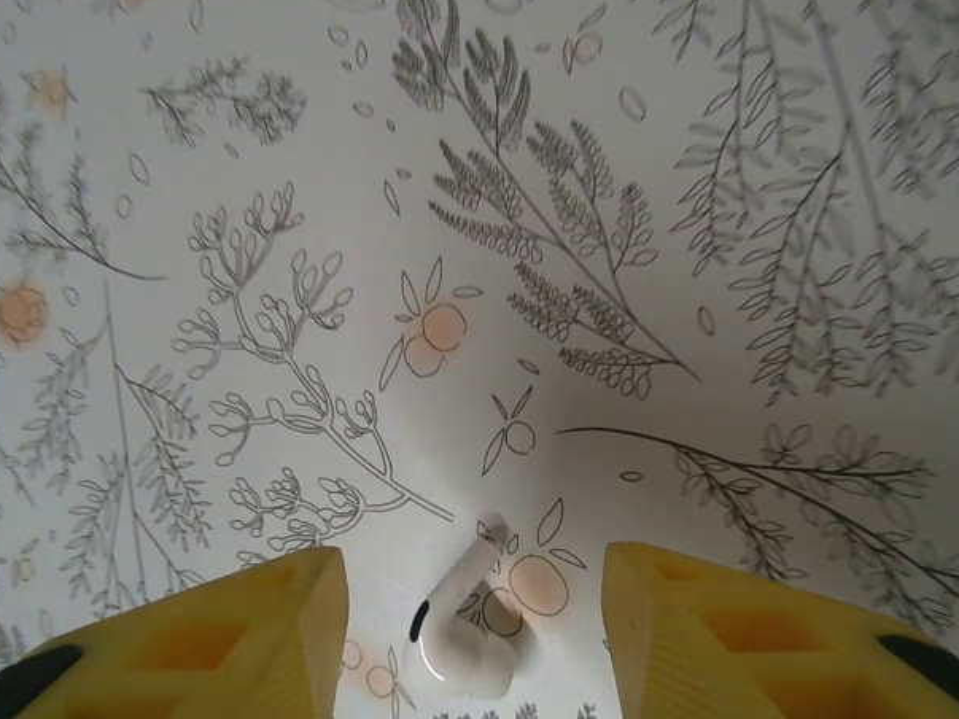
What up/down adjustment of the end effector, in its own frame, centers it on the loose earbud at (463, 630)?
down by 1.4 inches

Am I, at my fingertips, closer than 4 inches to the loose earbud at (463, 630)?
yes

